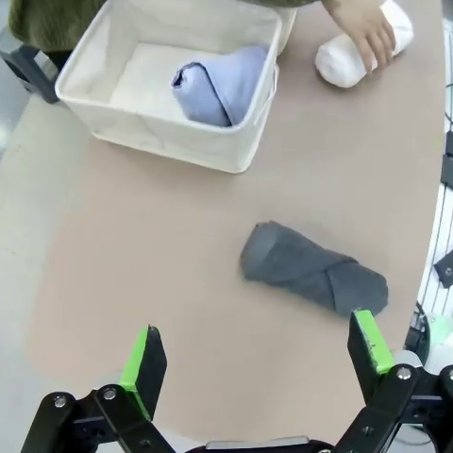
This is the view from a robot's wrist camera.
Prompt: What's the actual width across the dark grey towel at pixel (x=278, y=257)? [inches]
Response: about 2.7 inches

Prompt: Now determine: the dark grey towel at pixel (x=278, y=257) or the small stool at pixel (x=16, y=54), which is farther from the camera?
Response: the small stool

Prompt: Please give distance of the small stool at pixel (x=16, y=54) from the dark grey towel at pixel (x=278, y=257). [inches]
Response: about 58.7 inches

